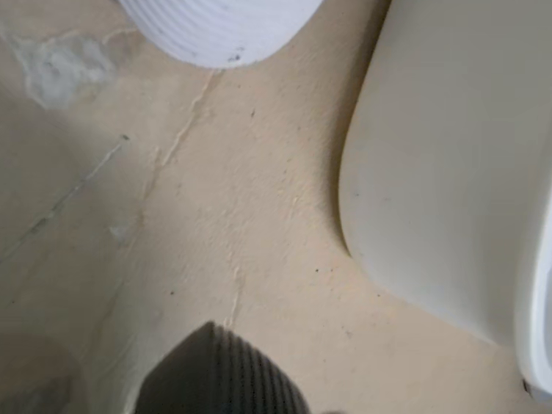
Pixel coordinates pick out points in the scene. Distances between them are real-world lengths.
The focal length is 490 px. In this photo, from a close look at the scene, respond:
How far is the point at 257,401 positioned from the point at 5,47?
71 mm

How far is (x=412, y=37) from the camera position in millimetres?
138

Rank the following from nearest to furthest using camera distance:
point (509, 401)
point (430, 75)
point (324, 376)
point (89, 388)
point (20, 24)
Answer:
point (20, 24), point (89, 388), point (430, 75), point (324, 376), point (509, 401)

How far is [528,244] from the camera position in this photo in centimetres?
10.3

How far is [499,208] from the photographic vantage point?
10.8cm

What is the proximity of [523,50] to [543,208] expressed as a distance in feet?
0.110

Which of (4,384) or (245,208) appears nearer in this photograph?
(4,384)

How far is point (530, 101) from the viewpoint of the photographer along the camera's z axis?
0.107m

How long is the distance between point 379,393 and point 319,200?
94 millimetres

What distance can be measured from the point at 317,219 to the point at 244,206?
3.2 cm

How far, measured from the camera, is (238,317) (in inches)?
5.39

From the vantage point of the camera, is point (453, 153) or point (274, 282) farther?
point (274, 282)

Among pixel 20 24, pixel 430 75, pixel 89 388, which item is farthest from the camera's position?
pixel 430 75

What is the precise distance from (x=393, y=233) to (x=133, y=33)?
3.15 inches

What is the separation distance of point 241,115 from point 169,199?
2.8 cm

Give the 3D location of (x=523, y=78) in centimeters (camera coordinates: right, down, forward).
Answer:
(5.1, -2.5, 11.0)

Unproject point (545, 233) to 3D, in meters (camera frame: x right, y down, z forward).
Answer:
(0.052, 0.005, 0.101)

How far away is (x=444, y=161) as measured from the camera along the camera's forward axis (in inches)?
4.75

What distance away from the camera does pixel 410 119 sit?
0.429 feet

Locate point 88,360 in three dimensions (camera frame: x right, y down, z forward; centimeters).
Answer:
(-4.2, 3.2, 10.6)

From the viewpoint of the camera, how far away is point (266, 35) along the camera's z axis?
0.329 feet

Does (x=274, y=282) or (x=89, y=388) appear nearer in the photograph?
(x=89, y=388)

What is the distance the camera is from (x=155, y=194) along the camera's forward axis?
0.366 ft
